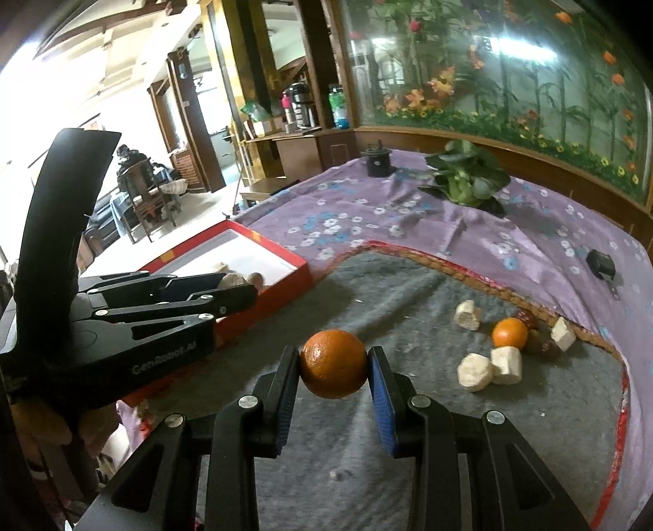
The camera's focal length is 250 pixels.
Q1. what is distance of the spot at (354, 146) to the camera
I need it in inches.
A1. 56.0 in or so.

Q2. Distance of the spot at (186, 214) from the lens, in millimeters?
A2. 2909 mm from the camera.

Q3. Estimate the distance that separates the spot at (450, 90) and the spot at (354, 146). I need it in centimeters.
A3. My estimate is 72.5 cm.

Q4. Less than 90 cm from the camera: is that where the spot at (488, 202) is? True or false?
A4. true

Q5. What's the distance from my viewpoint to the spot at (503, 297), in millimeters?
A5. About 225 mm from the camera.

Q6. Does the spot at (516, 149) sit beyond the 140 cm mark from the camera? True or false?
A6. false

